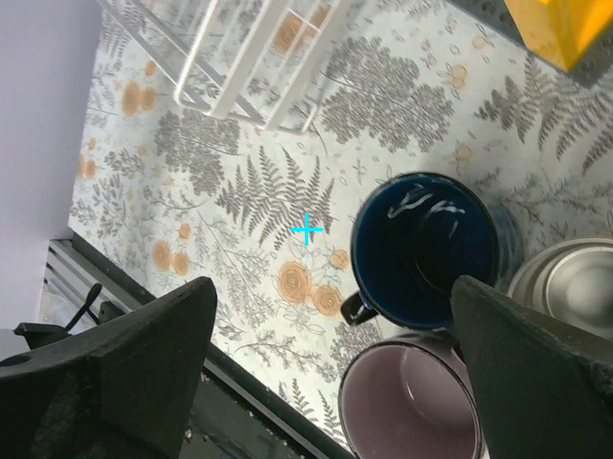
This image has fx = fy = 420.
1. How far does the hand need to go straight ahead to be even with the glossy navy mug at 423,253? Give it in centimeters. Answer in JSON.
{"result_cm": 11}
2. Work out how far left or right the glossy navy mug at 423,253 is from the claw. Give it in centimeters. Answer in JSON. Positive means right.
{"right_cm": 7}
